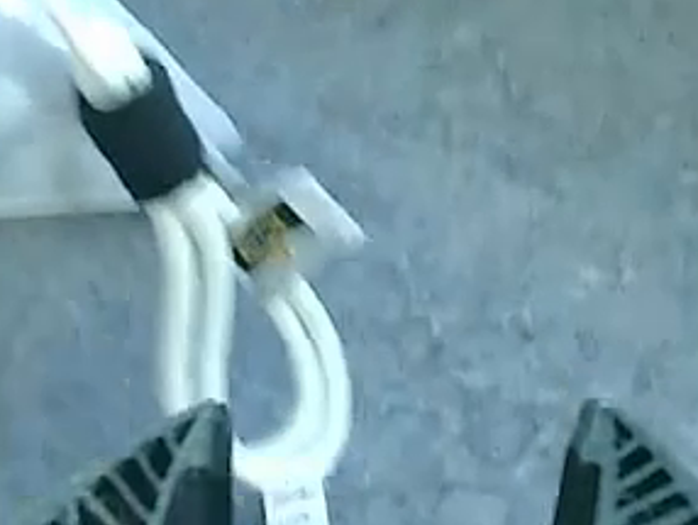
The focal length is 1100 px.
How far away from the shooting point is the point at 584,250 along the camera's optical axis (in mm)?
335

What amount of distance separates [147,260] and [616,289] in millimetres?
144

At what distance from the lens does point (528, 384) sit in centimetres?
31.6

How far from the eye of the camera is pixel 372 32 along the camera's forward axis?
384mm

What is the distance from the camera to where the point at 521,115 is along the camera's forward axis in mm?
361

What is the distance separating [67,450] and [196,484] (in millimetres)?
211

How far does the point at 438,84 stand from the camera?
371 millimetres

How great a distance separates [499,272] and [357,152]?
6.3cm

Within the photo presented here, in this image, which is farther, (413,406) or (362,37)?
(362,37)

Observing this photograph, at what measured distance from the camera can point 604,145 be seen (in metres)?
0.353

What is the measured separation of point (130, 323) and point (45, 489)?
5.5 cm

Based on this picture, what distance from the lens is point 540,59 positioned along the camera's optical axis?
372 millimetres

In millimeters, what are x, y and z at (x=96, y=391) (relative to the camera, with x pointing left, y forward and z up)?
(75, 326, -38)

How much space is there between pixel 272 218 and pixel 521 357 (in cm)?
13.5

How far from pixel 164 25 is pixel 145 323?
0.120 m

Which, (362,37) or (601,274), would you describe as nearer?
(601,274)

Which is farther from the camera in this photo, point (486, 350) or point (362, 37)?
point (362, 37)

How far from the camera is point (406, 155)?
0.357 m

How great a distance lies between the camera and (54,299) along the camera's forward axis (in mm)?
343

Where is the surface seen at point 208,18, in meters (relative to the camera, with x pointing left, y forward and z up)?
(0.051, 0.395, 0.089)

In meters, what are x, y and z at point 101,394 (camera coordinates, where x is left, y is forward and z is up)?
(0.073, 0.325, -0.039)
